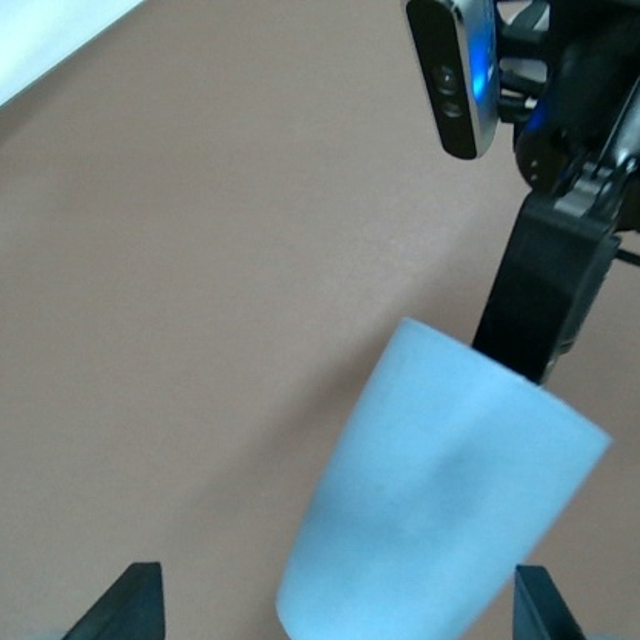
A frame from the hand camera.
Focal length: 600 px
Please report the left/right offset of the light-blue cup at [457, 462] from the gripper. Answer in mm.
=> Right by 33 millimetres
